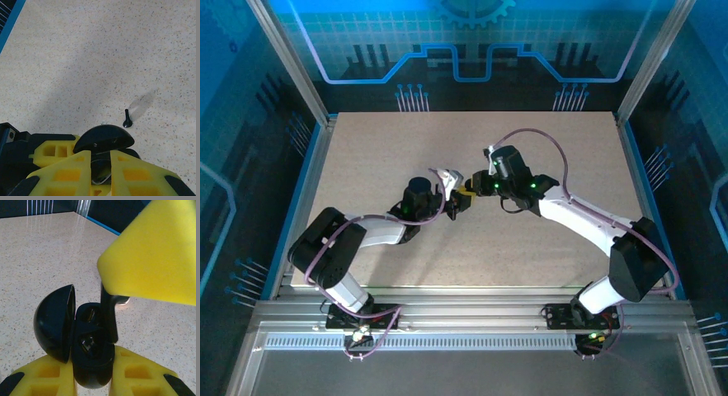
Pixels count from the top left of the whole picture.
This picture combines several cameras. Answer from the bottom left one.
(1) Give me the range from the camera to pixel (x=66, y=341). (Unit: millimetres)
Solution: About 67 millimetres
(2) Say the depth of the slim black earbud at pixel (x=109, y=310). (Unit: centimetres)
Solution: About 7.0 centimetres
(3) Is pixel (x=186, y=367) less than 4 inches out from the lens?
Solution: No
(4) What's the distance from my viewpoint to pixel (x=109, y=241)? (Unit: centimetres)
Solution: About 56.2 centimetres
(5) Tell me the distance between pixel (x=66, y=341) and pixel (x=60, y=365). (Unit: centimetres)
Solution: About 1.0 centimetres
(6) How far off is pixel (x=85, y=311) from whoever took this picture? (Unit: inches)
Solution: About 3.7 inches
